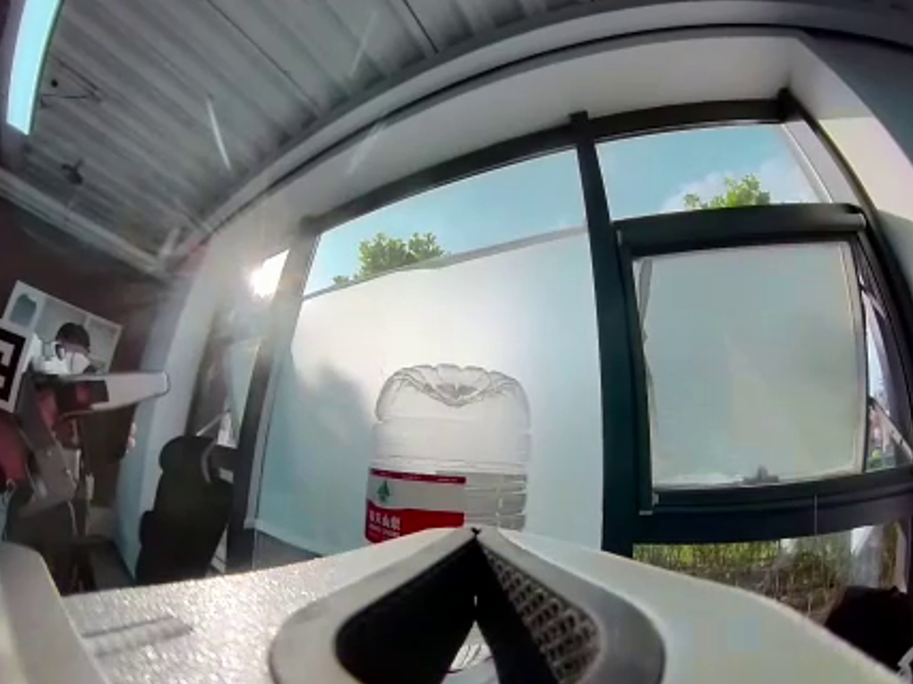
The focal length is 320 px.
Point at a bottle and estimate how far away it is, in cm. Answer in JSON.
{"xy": [443, 454], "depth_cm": 38.3}
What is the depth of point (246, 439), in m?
1.428
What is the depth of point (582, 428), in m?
0.868
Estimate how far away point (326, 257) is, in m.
1.681
